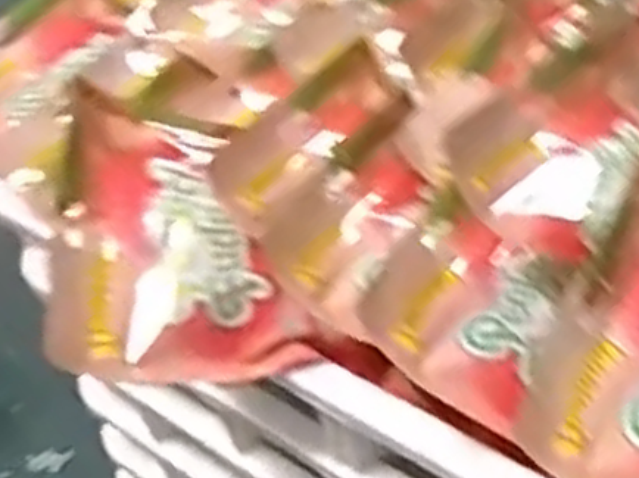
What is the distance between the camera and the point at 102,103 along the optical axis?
0.549m

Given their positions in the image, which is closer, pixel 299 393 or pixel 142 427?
pixel 299 393

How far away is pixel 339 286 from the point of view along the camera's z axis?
18.71 inches

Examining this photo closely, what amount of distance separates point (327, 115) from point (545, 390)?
230mm

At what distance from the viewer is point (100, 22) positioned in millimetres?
754

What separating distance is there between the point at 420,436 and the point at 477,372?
4.4cm

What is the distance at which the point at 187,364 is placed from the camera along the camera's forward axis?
0.511 m

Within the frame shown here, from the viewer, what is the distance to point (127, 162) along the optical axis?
21.42 inches

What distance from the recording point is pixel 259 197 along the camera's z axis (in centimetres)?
54.4

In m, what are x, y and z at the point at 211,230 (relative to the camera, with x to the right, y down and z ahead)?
(-0.054, -0.004, 0.531)

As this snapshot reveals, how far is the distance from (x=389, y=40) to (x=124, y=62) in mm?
174

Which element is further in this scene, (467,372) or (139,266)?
(139,266)

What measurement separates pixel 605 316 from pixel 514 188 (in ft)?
0.249

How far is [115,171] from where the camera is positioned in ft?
1.777

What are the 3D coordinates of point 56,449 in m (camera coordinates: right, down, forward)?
(-0.422, 0.341, 1.694)

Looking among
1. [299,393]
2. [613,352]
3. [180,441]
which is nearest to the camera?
[613,352]

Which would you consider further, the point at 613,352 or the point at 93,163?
the point at 93,163

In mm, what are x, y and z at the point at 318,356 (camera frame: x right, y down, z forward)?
(0, 59, 515)

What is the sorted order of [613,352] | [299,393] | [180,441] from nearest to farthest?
[613,352] < [299,393] < [180,441]

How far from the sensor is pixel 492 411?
1.451 ft

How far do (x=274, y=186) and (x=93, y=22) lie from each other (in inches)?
10.86

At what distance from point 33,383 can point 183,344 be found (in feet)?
4.525

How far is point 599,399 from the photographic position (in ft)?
1.417
